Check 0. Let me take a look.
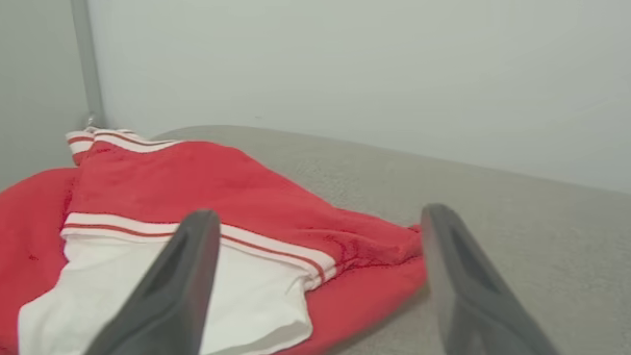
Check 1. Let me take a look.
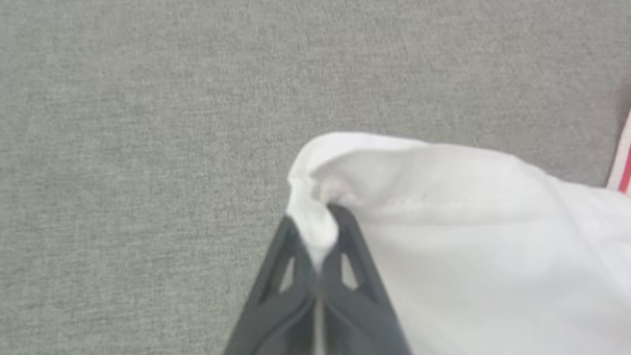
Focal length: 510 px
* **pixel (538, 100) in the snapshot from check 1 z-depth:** 22 centimetres.
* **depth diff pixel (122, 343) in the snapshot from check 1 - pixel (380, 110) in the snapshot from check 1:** -5 centimetres.
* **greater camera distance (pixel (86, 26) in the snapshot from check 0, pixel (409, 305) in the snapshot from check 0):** Pixel (86, 26) in the snapshot from check 0.
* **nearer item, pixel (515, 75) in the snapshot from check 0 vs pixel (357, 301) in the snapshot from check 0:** Pixel (357, 301) in the snapshot from check 0.
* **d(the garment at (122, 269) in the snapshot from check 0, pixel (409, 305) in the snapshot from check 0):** 16 centimetres.
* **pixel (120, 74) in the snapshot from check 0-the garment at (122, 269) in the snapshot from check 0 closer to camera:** The garment at (122, 269) in the snapshot from check 0.
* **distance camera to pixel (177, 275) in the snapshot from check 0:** 9 centimetres.
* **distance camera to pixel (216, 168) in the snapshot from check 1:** 20 centimetres.
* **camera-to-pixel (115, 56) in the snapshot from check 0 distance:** 82 centimetres.
